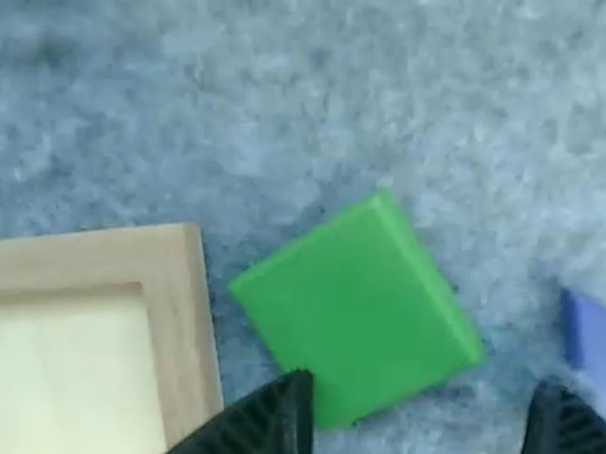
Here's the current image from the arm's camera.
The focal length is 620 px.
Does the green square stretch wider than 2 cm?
Yes.
